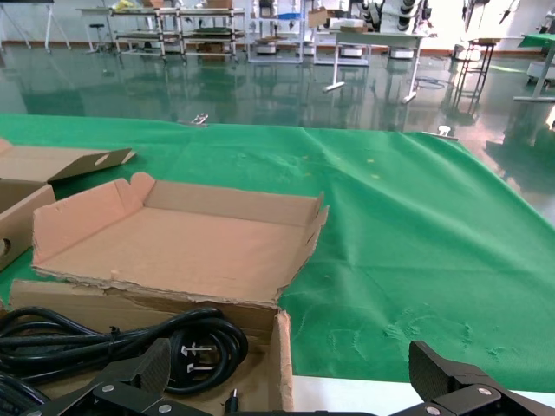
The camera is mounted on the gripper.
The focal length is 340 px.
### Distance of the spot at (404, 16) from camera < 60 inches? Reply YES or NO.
NO.

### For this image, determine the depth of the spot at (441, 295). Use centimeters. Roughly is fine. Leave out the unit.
32

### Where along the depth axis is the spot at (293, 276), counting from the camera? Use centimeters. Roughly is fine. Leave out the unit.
27

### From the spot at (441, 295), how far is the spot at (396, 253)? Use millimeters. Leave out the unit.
67

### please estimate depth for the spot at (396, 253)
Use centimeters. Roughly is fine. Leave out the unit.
37

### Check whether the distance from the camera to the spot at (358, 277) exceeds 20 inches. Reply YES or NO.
NO.

